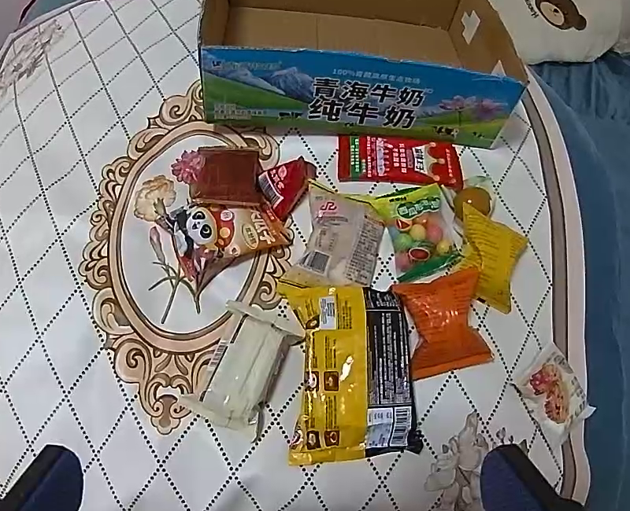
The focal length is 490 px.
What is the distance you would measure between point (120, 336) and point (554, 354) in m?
0.457

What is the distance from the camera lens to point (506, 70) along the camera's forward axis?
0.488 m

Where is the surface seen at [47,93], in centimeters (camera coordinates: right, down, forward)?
(-33.6, -21.8, 53.1)

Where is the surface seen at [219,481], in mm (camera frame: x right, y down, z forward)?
(-86, 206, 403)

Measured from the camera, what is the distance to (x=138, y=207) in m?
0.495

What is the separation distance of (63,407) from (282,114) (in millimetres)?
375

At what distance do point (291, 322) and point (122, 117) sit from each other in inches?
12.38

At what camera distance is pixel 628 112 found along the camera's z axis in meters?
1.086

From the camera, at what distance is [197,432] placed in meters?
0.414

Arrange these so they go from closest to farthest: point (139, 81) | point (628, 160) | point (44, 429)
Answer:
point (44, 429) < point (139, 81) < point (628, 160)

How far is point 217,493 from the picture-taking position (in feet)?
1.317

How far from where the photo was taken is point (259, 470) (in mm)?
409

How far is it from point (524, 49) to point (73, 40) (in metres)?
1.070

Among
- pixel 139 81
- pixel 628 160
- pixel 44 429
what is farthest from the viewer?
pixel 628 160

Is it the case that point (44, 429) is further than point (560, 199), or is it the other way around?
point (560, 199)

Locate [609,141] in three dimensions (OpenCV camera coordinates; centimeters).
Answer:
(74.2, -30.2, 103.8)

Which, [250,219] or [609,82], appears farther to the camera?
[609,82]

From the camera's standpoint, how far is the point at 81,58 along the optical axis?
0.548 meters

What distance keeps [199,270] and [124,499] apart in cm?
23.9

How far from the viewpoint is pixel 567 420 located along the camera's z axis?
0.439 meters

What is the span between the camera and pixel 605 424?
48.2 cm

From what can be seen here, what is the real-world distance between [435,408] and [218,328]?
0.751 ft

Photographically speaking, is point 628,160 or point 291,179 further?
point 628,160
